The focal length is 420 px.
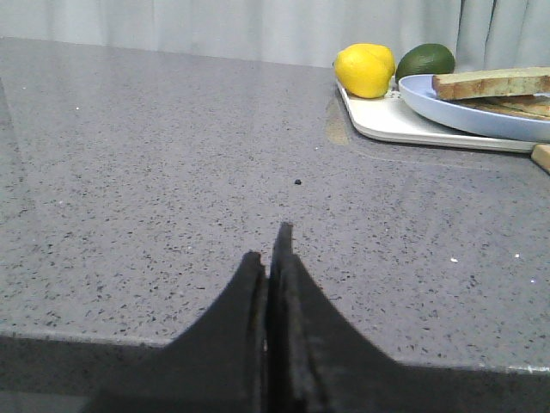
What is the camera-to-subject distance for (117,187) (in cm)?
30.3

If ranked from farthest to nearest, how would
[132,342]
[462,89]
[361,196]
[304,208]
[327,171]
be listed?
[462,89], [327,171], [361,196], [304,208], [132,342]

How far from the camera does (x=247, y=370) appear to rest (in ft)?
0.198

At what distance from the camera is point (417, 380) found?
0.200 ft

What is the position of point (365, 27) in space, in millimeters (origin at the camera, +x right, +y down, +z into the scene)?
(150, -270, 710)

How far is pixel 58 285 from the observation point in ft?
0.692

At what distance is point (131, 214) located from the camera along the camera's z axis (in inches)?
10.74

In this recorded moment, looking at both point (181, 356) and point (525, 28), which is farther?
point (525, 28)

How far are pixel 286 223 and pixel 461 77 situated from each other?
321 mm

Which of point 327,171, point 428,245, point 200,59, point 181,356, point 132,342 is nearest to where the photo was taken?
point 181,356

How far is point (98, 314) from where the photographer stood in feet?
0.644

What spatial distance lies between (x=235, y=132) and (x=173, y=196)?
140 mm

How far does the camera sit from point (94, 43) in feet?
2.374

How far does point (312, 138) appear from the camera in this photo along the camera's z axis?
420mm

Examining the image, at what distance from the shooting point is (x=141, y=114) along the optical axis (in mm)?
442

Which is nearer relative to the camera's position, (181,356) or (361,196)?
(181,356)

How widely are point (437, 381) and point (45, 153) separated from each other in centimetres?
31.8

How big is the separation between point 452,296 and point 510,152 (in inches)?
10.52

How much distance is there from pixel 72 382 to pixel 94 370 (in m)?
0.012

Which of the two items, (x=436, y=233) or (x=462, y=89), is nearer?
(x=436, y=233)

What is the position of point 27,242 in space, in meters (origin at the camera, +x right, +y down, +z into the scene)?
(-0.139, 0.029, 0.239)

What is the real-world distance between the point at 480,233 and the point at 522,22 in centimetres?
58.3

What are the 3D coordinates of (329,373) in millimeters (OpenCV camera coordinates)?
(8, 26, 61)
